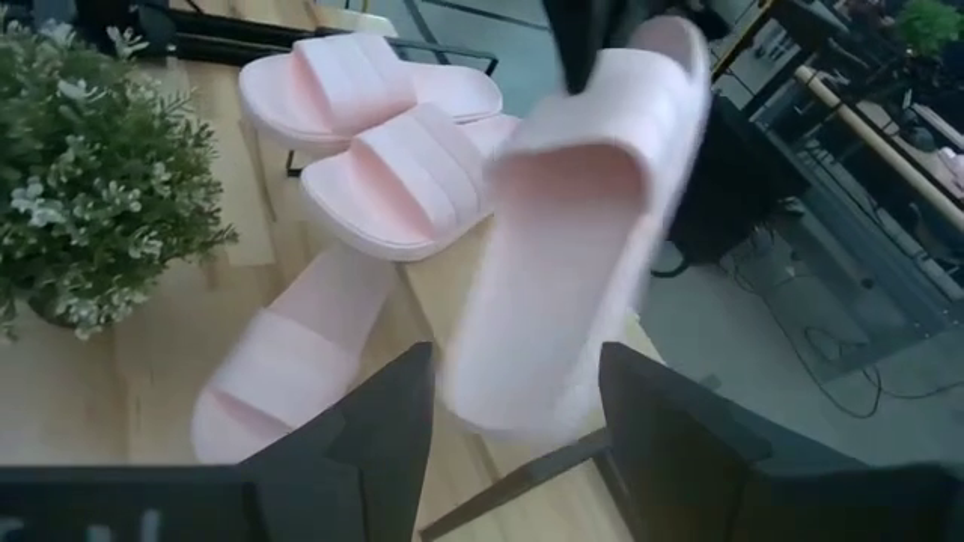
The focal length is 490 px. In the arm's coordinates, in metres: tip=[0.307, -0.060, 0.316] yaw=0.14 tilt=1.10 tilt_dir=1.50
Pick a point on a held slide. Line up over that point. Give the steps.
Held slide: pixel (580, 226)
Going straight down, the gripper lands: below the picture
Offset right in the picture: about 0.065 m
Offset up in the picture: about 0.120 m
Picture right, in the arm's axes = (cos(yaw), sin(yaw)) = (cos(0.14), sin(0.14)) = (0.990, 0.140)
Picture up, in the arm's axes = (-sin(yaw), cos(yaw)) = (-0.140, 0.990)
Move = offset right * picture right + offset up * picture up = 0.065 * (0.990, 0.140) + 0.120 * (-0.140, 0.990) = (0.048, 0.128) m
Goal = tip + move = (0.307, -0.060) + (0.048, 0.128) = (0.355, 0.068) m
Length of the move = sqrt(0.048^2 + 0.128^2) = 0.137 m
Already lined up (within 0.02 m)? 0.137 >= 0.02, so no
